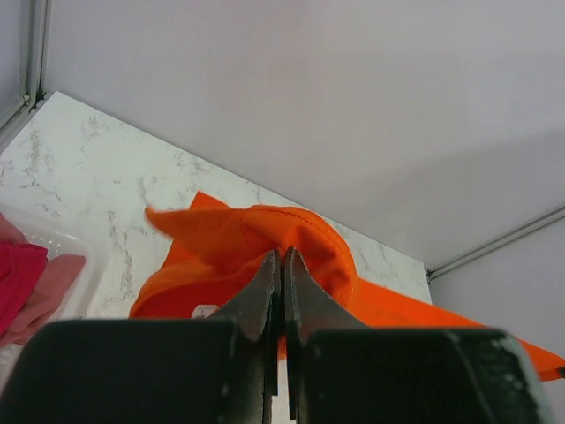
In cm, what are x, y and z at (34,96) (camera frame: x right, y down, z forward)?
(-50.8, -23.4, 68.6)

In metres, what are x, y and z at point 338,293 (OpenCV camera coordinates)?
(0.021, 0.034, 0.145)

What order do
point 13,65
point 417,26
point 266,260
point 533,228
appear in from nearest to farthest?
point 266,260 → point 417,26 → point 13,65 → point 533,228

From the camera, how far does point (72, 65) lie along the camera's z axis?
0.660 meters

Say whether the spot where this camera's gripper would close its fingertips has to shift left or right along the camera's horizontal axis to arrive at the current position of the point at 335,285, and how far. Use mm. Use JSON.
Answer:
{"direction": "right", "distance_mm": 22}

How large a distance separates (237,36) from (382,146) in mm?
380

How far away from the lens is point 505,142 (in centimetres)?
74.2

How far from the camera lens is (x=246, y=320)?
77 millimetres

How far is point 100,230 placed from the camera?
60.2 cm

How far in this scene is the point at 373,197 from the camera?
35.61 inches

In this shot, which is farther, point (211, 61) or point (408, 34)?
point (211, 61)

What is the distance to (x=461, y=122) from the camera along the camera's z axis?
71.1 cm

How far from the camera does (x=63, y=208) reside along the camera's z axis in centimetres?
58.7

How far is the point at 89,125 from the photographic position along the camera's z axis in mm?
701

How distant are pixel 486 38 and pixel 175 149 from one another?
0.653 meters

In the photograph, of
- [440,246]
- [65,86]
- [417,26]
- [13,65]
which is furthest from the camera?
[440,246]

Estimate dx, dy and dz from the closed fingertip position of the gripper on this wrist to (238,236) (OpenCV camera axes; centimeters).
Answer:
(-2.2, -0.8, 1.6)

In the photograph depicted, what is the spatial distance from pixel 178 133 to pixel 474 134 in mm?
645

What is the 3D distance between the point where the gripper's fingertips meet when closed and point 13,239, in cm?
44.4

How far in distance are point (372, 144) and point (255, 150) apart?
0.869ft

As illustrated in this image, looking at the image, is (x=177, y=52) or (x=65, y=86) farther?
(x=65, y=86)

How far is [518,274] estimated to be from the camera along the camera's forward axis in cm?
92.8

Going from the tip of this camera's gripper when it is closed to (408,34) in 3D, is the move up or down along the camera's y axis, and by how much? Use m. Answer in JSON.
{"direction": "up", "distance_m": 0.324}

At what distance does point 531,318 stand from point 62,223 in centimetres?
106.2

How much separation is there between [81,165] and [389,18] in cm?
60.9

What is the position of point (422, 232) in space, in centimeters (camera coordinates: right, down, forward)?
(39.4, 5.6, 100.9)
